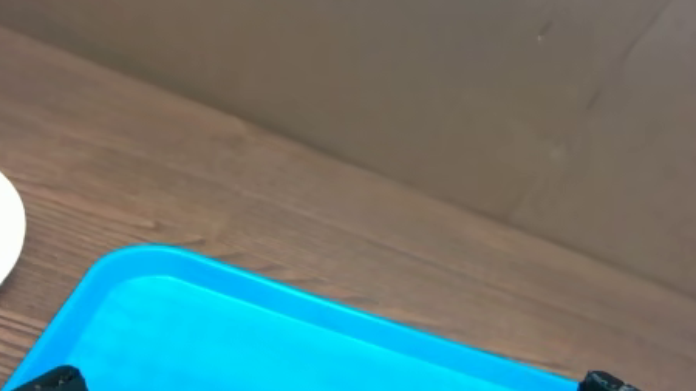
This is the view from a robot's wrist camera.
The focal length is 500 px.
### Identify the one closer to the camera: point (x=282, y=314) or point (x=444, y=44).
point (x=282, y=314)

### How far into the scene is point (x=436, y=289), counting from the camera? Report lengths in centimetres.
46.1 centimeters

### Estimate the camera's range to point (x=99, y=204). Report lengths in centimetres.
36.6 centimeters

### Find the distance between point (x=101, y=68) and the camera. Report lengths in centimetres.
56.4 centimeters

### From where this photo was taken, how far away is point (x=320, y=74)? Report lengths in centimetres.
57.3 centimeters

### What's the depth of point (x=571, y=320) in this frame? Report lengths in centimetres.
51.3 centimeters

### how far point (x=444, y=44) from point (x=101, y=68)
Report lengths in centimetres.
38.4 centimeters

